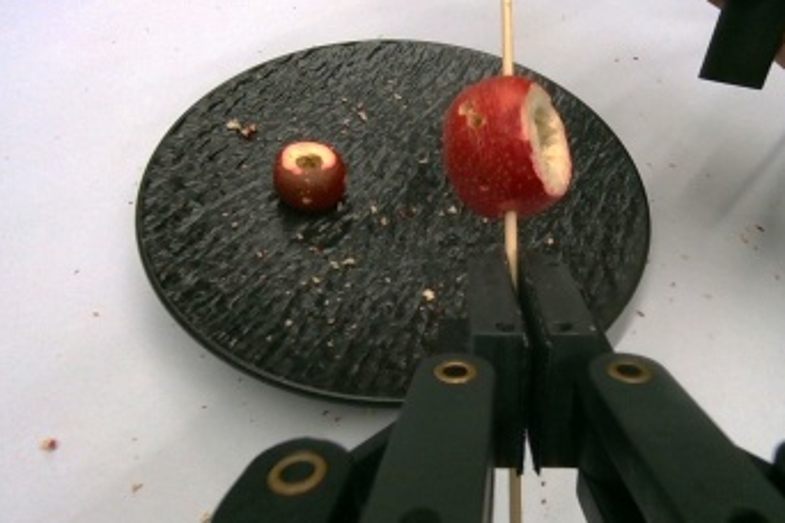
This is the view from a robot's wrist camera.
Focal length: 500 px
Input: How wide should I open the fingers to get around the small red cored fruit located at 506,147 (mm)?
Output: 22 mm
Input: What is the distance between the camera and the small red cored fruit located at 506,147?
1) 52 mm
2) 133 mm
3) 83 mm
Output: 3) 83 mm
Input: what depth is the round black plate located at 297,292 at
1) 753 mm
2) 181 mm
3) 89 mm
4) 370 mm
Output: 2) 181 mm
